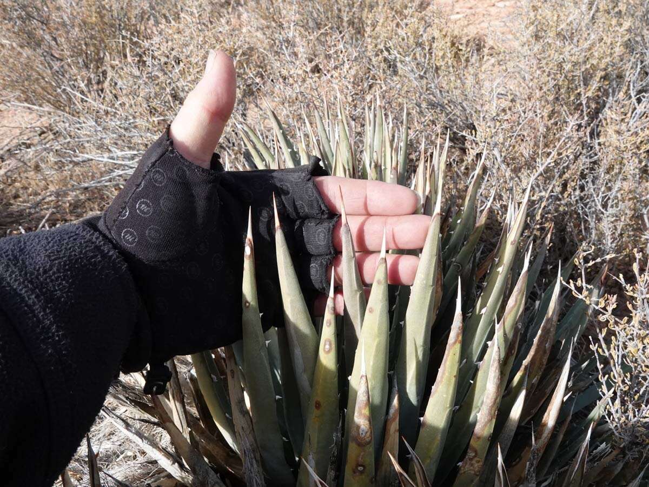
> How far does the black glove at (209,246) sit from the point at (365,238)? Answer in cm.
9.8 cm
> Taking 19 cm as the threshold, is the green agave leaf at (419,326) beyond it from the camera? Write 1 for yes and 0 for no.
1
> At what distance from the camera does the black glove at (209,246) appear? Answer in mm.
497 mm
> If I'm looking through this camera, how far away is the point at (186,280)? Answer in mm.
489 mm
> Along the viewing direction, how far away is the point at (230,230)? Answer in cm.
52.1 cm
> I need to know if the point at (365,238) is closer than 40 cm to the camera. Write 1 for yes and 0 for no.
0
